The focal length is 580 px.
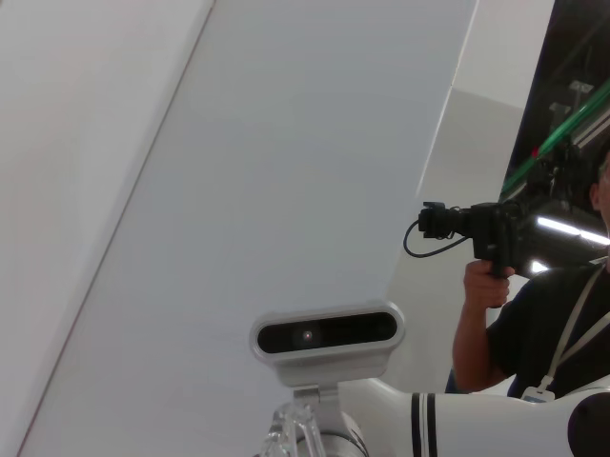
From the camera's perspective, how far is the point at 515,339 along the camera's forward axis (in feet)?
3.434

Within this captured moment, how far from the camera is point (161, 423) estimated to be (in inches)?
28.87

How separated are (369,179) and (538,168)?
588 mm

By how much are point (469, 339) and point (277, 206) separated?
1.643ft

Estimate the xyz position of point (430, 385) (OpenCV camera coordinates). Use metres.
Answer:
(0.355, 0.417, 1.575)

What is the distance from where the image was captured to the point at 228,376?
747 mm

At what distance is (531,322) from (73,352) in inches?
28.79

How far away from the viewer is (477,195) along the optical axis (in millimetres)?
1737

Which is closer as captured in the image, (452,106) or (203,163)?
(203,163)

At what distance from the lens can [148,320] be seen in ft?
2.522

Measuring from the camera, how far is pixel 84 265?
0.757 meters

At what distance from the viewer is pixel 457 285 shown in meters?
1.646

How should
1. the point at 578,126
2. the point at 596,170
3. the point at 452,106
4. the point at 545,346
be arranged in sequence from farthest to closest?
the point at 578,126 > the point at 452,106 > the point at 596,170 > the point at 545,346

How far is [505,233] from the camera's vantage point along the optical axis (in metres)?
0.991

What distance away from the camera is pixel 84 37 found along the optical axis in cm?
59.8

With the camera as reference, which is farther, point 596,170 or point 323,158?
point 596,170

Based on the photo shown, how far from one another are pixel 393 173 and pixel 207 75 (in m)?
0.314

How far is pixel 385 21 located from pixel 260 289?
17.58 inches

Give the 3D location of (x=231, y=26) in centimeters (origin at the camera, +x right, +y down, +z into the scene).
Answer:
(-10.3, -31.4, 89.2)

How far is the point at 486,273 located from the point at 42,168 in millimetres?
743

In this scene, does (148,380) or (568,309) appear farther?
(568,309)

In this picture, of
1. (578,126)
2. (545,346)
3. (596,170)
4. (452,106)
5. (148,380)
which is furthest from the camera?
(578,126)

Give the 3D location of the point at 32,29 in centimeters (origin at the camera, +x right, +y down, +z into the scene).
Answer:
(-23.1, -17.6, 51.1)
